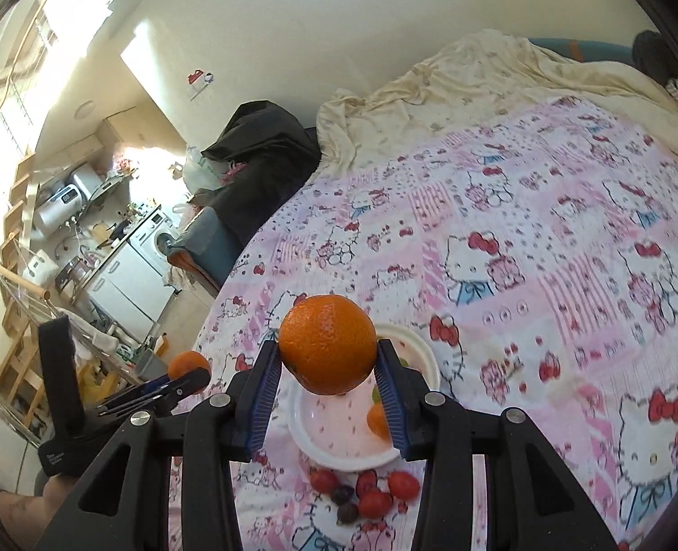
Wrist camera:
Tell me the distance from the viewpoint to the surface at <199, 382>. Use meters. around 0.21 m
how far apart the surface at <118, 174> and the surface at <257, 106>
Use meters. around 2.23 m
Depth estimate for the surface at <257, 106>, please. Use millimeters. around 1224 mm
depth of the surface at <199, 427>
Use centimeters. around 6 cm
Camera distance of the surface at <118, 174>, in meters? around 2.20 m
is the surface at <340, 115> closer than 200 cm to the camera yes
